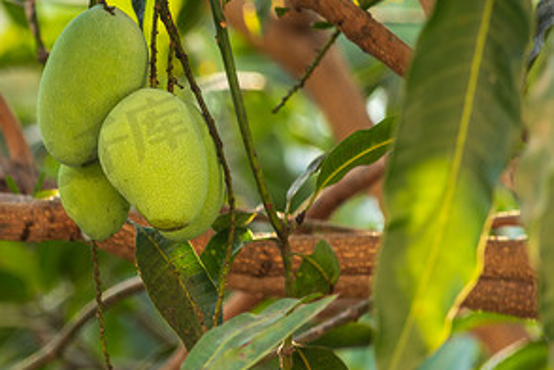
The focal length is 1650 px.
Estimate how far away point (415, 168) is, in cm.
72.2
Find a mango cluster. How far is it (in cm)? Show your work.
Position in the image: (123, 134)
Edges: (66, 27), (181, 238)
Apparent size = √((181 - 66)² + (238 - 27)²) = 240 px
Physical size ≈ 13.8 cm
Distance = focal length · physical size / apparent size = 1650 · 13.8 / 240 = 94.9 cm
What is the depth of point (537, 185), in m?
0.68
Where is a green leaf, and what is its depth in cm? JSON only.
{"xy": [453, 142], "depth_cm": 72.2}
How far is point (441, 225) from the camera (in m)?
0.72
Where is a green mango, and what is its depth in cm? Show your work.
Position in the image: (87, 82)
Edges: (55, 157), (119, 10)
Apparent size = √((119 - 55)² + (157 - 10)²) = 160 px
Physical size ≈ 9.2 cm
Distance = focal length · physical size / apparent size = 1650 · 9.2 / 160 = 94.9 cm
